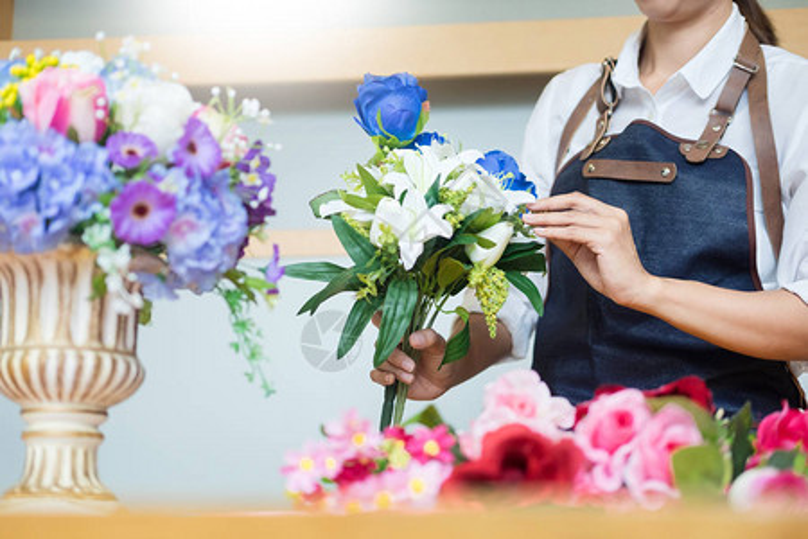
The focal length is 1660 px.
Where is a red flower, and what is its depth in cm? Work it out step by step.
Position in the image: (518, 466)
Endpoints: (449, 477), (582, 457)
Size in the image = sqrt((582 - 449)**2 + (477 - 457)**2) = 134 px
Actual size ~ 11.8 cm
Depth = focal length * actual size / size in the image = 1660 * 11.8 / 134 = 146.2 cm
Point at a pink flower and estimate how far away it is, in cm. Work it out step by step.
Position in the image: (518, 410)
Endpoints: (460, 437), (566, 399)
Size in the image = sqrt((566 - 460)**2 + (437 - 399)**2) = 113 px
Actual size ~ 10.7 cm
Depth = focal length * actual size / size in the image = 1660 * 10.7 / 113 = 157.2 cm
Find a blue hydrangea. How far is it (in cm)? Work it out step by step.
Position in the image: (205, 232)
Endpoints: (194, 290), (219, 171)
Size in the image = sqrt((219 - 194)**2 + (290 - 171)**2) = 122 px
Actual size ~ 11.9 cm
Depth = focal length * actual size / size in the image = 1660 * 11.9 / 122 = 161.9 cm
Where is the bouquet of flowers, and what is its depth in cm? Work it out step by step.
Position in the image: (422, 229)
Endpoints: (397, 423), (422, 88)
Size in the image = sqrt((422 - 397)**2 + (423 - 88)**2) = 336 px
Actual size ~ 40.4 cm
Depth = focal length * actual size / size in the image = 1660 * 40.4 / 336 = 199.6 cm
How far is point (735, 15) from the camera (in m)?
2.494
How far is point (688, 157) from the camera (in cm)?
236.4
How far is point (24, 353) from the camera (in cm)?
160.0
